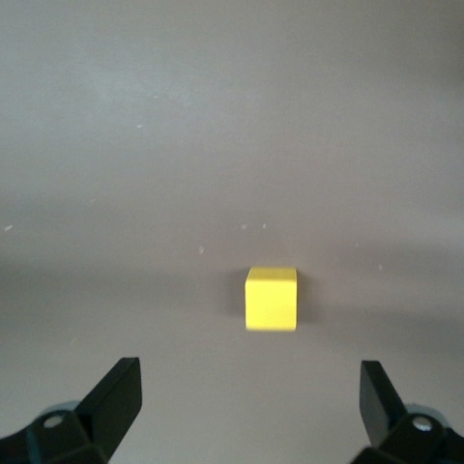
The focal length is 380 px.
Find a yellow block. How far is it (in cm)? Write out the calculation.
Location: (271, 289)
Edges: (271, 268), (271, 330)
Apparent size = 330 - 268 = 62 px
Actual size ~ 6.3 cm
Distance = focal length * actual size / apparent size = 380 * 6.3 / 62 = 38.6 cm
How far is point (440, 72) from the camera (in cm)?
35.5
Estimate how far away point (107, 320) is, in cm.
42.8
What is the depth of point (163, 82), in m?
0.374
